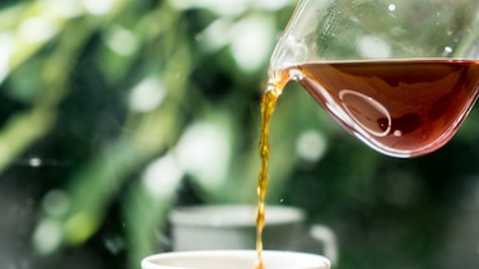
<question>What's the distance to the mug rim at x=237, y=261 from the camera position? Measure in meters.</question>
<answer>Estimated at 0.767 m.</answer>
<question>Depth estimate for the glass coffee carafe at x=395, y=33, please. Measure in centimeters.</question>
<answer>Maybe 72.7 cm.</answer>
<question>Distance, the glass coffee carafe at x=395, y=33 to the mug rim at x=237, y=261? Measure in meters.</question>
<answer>The distance is about 0.135 m.</answer>
